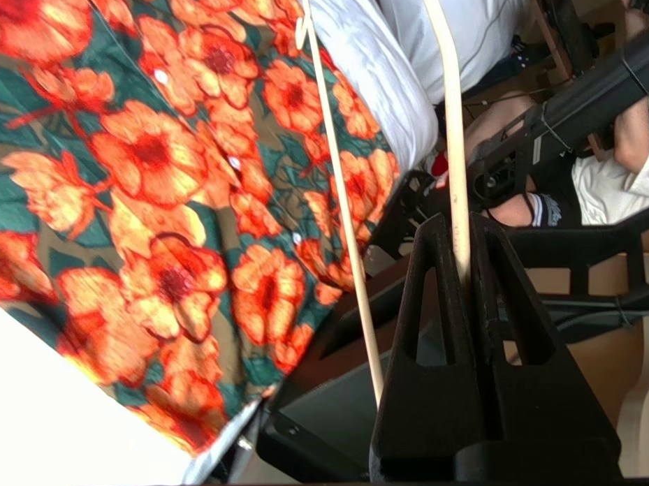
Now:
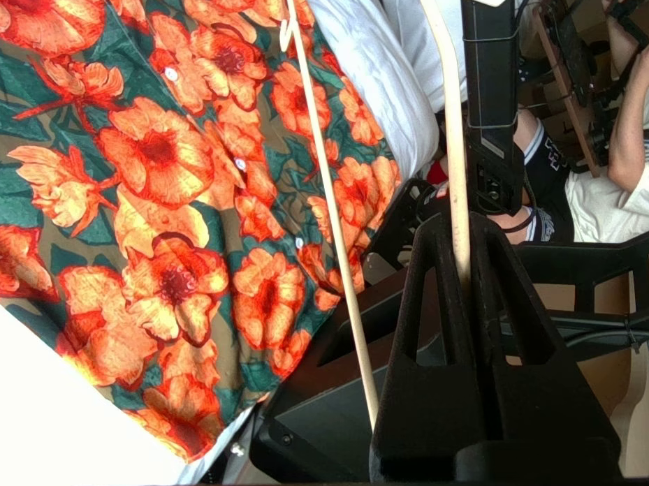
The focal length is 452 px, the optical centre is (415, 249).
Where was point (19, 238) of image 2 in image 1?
[17, 243]
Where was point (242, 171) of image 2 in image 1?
[237, 169]
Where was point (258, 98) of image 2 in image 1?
[250, 97]
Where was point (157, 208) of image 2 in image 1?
[152, 209]
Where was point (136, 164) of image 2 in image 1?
[129, 167]
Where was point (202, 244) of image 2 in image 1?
[199, 242]
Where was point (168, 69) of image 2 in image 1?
[158, 71]
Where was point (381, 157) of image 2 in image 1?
[377, 150]
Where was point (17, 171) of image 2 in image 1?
[12, 178]
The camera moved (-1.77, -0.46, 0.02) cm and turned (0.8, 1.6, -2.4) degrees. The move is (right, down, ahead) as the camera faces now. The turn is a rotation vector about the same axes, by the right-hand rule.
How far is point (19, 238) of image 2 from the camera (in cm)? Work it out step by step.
In image 1: (17, 243)
Lens distortion: small
Corrected for the turn = (17, 243) rotated by (-0.8, -1.6, 2.4) degrees = (-5, 232)
Disparity in x = -5 - 19 = -24 px
Pixels from centre = -5 - 415 = -420 px
Depth = (focal length * move right - pixels from centre * move ahead) / disparity = (452 * (-1.77) - (-420) * 0.02) / (-24) = (-800.04 - (-8.4)) / (-24) = -791.64 / (-24) = 33.0 cm
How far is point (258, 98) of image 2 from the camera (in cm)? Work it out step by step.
In image 1: (250, 97)
Lens distortion: small
Corrected for the turn = (250, 97) rotated by (-0.8, -1.6, 2.4) degrees = (243, 95)
Disparity in x = 243 - 258 = -15 px
Pixels from centre = 243 - 415 = -172 px
Depth = (focal length * move right - pixels from centre * move ahead) / disparity = (452 * (-1.77) - (-172) * 0.02) / (-15) = (-800.04 - (-3.44)) / (-15) = -796.6 / (-15) = 53.1 cm
